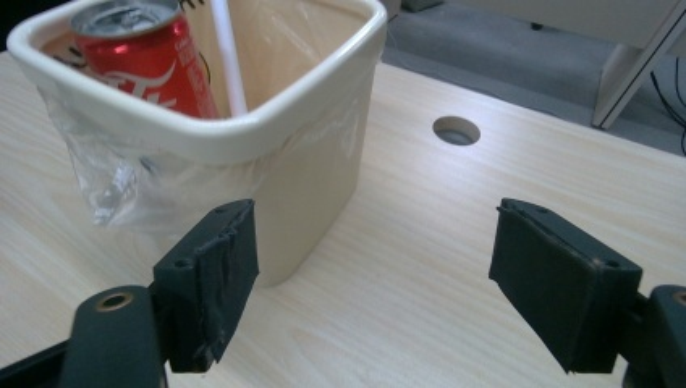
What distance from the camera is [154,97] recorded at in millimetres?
189

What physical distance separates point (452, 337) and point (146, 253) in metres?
0.229

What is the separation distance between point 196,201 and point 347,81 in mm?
96

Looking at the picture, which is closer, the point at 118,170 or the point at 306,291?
the point at 118,170

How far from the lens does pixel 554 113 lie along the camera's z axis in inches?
56.96

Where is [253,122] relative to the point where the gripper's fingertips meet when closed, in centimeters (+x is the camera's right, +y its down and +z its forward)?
(-4.4, -3.5, 2.5)

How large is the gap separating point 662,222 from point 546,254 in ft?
1.051

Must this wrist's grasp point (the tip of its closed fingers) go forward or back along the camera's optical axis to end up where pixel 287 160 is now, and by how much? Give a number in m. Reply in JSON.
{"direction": "forward", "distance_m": 0.057}

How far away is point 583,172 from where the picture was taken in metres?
0.335

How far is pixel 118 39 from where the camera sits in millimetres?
168

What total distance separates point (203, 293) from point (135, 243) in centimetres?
24.4

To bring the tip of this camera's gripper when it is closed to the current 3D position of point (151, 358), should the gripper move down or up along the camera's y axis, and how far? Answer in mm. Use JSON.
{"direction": "down", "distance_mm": 16}

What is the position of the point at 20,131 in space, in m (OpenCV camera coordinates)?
(-0.319, -0.062, 0.347)

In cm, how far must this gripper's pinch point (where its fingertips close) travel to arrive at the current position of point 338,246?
16.5

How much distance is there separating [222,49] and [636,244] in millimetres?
352

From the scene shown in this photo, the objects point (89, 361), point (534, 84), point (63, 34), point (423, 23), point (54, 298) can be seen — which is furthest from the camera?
point (423, 23)

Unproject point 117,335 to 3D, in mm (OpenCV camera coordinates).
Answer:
(-34, 21, 53)

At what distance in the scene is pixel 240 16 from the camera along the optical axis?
271 mm

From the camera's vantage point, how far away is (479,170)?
33.1cm

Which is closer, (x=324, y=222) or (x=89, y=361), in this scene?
(x=89, y=361)

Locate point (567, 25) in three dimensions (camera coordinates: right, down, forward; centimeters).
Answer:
(79.7, -59.9, 123.7)

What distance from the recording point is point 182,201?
6.70 inches

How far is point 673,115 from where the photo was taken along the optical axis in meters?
1.466

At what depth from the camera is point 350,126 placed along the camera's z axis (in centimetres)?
21.4

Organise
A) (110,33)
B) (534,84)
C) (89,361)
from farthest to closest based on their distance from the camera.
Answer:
(534,84) → (110,33) → (89,361)

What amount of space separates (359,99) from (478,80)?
1.567 metres

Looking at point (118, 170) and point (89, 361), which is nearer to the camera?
point (89, 361)
